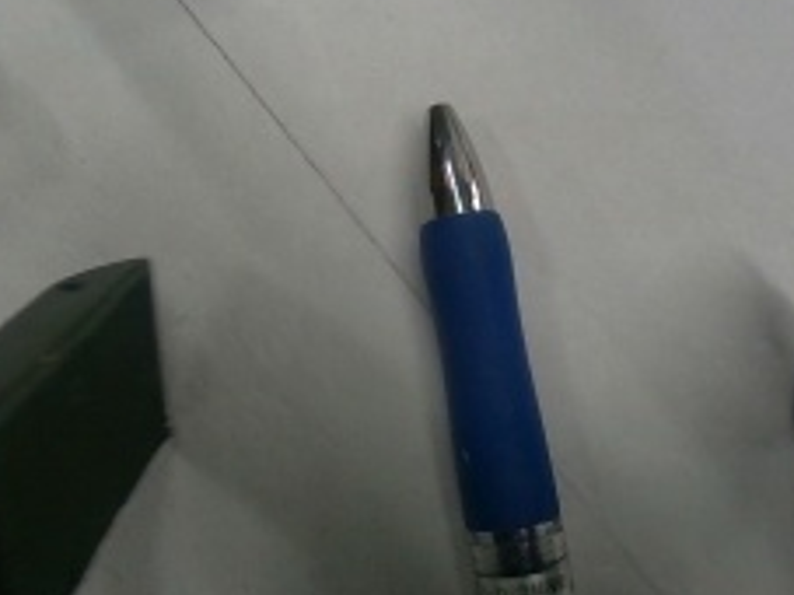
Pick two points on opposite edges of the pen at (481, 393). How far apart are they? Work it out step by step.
Actual size ≈ 1.0 cm
Opposite edges: (449, 400), (531, 384)
Size in the image = sqrt((531 - 449)^2 + (400 - 384)^2) = 84 px
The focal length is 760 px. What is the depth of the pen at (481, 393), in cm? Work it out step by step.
Distance = focal length * actual size / size in the image = 760 * 1.0 / 84 = 9.0 cm
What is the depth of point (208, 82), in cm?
11.1
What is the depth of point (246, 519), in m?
0.10
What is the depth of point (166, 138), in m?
0.11
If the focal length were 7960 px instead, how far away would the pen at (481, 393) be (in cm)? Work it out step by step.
Distance = focal length * actual size / size in the image = 7960 * 1.0 / 84 = 94.8 cm
